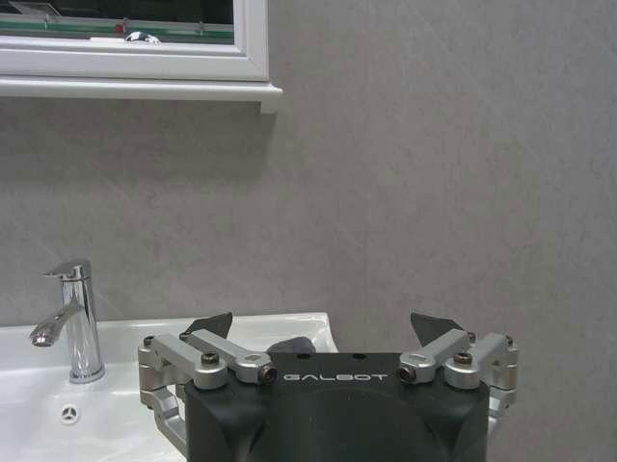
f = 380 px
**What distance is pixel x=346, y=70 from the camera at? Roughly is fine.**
approximately 65 centimetres

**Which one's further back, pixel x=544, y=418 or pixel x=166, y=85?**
pixel x=544, y=418

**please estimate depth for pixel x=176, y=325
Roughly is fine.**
approximately 65 centimetres

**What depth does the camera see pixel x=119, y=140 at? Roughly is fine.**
approximately 62 centimetres

